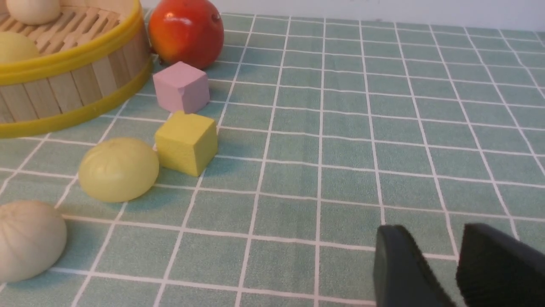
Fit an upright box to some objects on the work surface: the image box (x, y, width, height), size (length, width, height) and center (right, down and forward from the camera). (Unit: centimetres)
yellow cube: [155, 111, 63, 66]; [3.7, 3.5, 3.5]; [-6.7, -0.5, 31.3] cm

